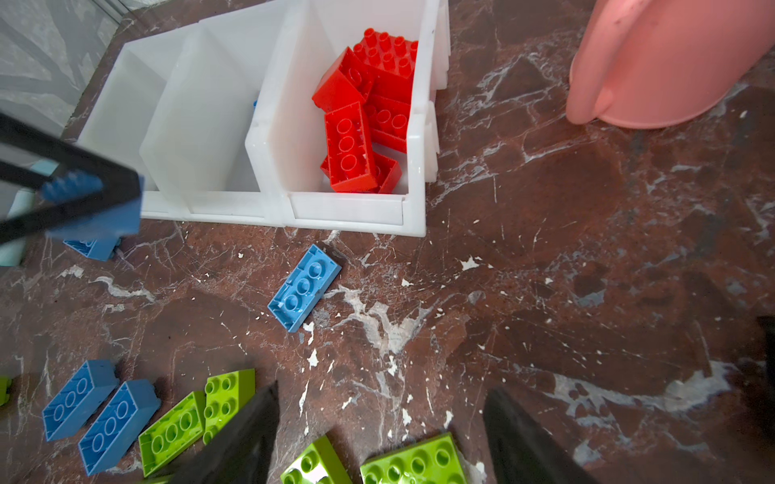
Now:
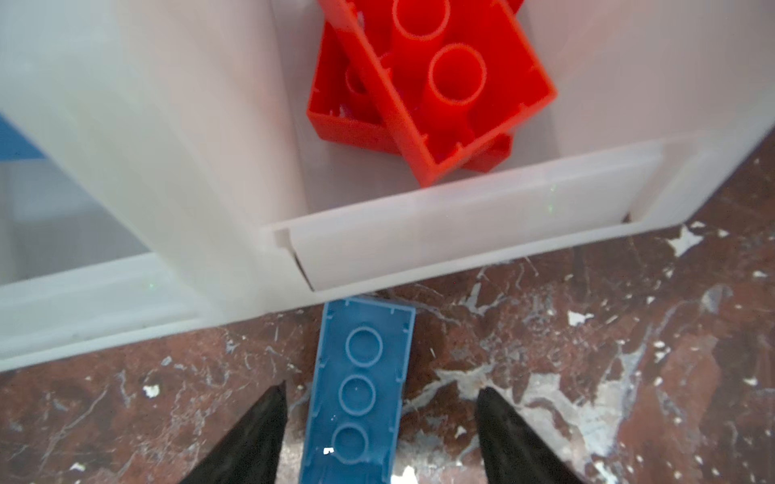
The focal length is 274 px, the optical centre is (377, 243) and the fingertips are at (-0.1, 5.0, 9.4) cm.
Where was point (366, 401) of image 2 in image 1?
[305, 290]
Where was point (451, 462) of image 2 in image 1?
[329, 327]
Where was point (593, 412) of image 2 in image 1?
[397, 330]
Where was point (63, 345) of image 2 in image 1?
[223, 215]
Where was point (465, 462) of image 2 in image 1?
[334, 330]
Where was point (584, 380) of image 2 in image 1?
[399, 313]
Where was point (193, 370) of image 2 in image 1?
[256, 252]
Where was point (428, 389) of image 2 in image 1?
[333, 291]
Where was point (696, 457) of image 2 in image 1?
[439, 374]
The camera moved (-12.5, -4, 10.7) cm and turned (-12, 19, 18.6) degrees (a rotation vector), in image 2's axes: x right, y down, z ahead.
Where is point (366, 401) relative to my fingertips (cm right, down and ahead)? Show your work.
Same point in image 1: (305, 290)
Lens distortion: small
With the camera's turn undone = (305, 290) rotated by (12, -19, -18.6) degrees = (212, 274)
Shift in x = 212 - 366 = -154 px
Pixels from centre = 212 - 377 = -165 px
Depth = (focal length * move right - pixels from centre * move ahead) / shift = (274 * (-12.5) - (-165) * 10.7) / (-154) = (-3425 - (-1765.5)) / (-154) = -1659.5 / (-154) = 10.8 cm
Right of the camera ≈ -0.4 cm
Down from the camera ≈ 5.9 cm
From the fingertips = (right, down, depth) - fingertips = (-0.4, 5.9, 10.8) - (-0.1, 5.0, 9.4) = (-0.3, 0.9, 1.4) cm
Is that point where the fingertips would close? maybe
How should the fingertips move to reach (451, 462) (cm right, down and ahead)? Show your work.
Same point in image 1: (329, 327)
Lens distortion: small
With the camera's turn undone = (329, 327) rotated by (12, -19, -18.6) degrees = (255, 300)
Shift in x = 255 - 451 = -196 px
Pixels from centre = 255 - 377 = -122 px
Depth = (focal length * move right - pixels from centre * move ahead) / shift = (274 * (-12.5) - (-122) * 10.7) / (-196) = (-3425 - (-1305.4)) / (-196) = -2119.6 / (-196) = 10.8 cm
Right of the camera ≈ 2.9 cm
Down from the camera ≈ 8.1 cm
From the fingertips = (right, down, depth) - fingertips = (2.9, 8.1, 10.8) - (-0.1, 5.0, 9.4) = (3.0, 3.1, 1.4) cm
Is that point where the fingertips would close? no
